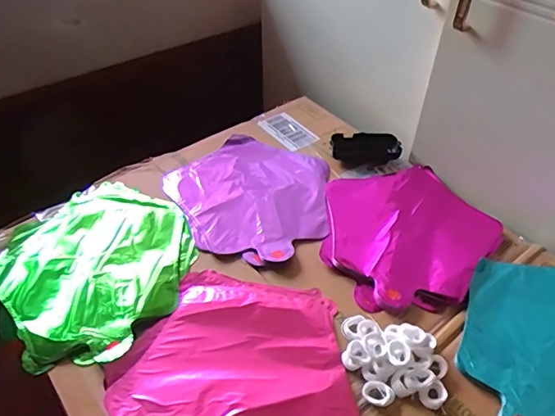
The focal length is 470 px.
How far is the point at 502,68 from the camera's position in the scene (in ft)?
1.955

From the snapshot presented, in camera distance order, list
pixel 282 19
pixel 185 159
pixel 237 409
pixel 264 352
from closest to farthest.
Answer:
pixel 237 409 → pixel 264 352 → pixel 185 159 → pixel 282 19

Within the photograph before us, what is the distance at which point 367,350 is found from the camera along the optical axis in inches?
19.39

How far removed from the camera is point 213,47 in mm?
1124

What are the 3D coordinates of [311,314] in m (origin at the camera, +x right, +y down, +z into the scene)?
(0.040, 0.124, 0.540)

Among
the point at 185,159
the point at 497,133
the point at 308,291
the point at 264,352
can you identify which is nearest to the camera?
the point at 264,352

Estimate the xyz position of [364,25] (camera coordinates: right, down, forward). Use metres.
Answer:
(0.224, -0.470, 1.196)

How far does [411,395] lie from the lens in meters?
0.474

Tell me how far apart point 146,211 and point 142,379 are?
10.00 inches

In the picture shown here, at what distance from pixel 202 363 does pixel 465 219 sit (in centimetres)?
41.2

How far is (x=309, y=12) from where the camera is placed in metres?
1.139

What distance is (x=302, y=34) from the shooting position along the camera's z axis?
1164 mm

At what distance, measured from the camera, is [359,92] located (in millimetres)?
1273

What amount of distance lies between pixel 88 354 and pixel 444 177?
21.41 inches

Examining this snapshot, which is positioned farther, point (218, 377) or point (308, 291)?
point (308, 291)

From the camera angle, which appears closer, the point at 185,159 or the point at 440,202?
the point at 440,202

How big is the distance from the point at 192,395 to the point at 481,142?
0.503 metres

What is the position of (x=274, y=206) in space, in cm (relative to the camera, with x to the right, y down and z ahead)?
(-0.5, -0.2, 66.9)

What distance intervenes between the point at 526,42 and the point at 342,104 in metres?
0.743

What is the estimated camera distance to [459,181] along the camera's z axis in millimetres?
689

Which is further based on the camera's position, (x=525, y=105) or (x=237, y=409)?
(x=525, y=105)

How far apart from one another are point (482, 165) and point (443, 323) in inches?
9.84

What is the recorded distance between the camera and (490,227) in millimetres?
642
